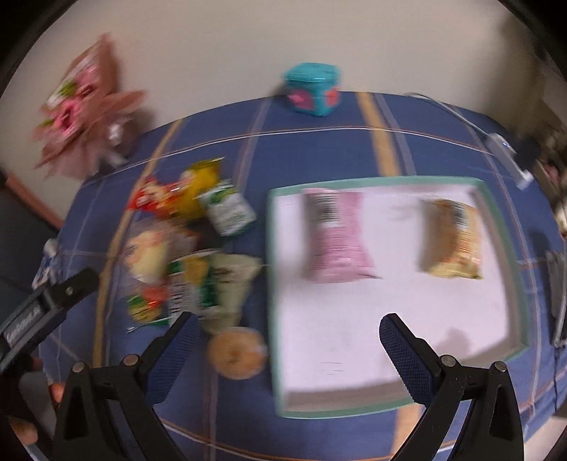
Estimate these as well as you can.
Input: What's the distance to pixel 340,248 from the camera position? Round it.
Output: 0.19 metres
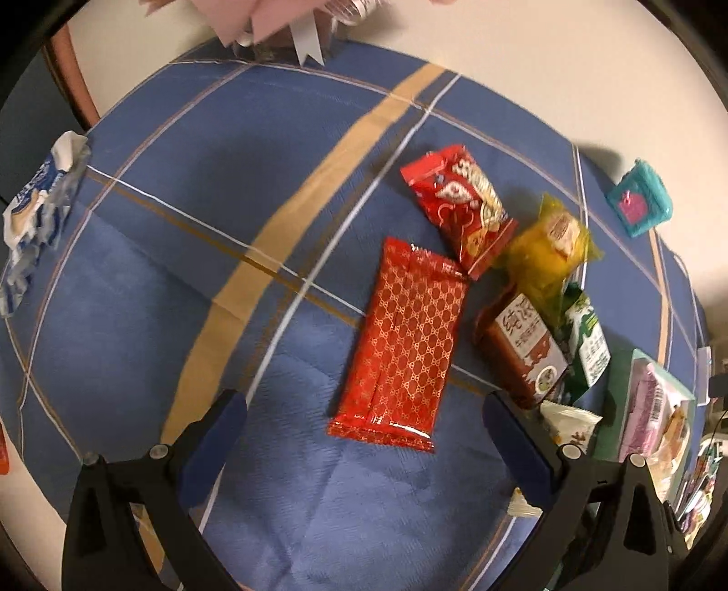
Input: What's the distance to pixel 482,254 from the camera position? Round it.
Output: 0.17 metres
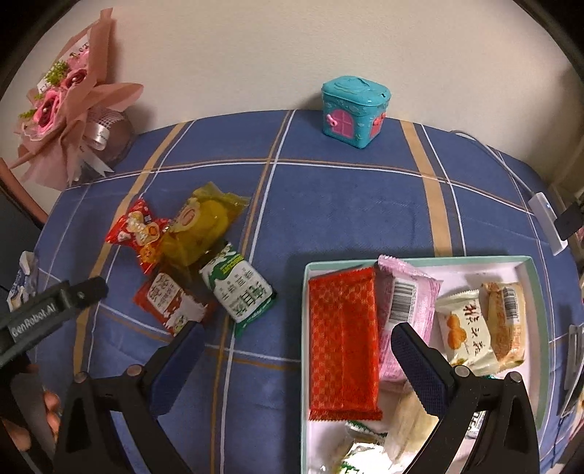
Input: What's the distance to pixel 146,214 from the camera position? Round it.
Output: 0.22 metres
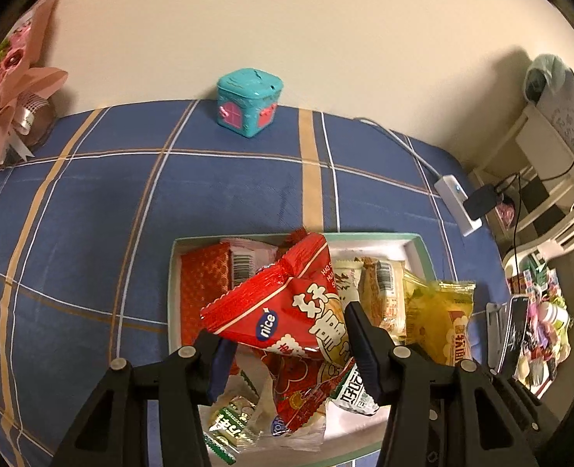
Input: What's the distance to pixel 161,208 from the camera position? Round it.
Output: 0.25 metres
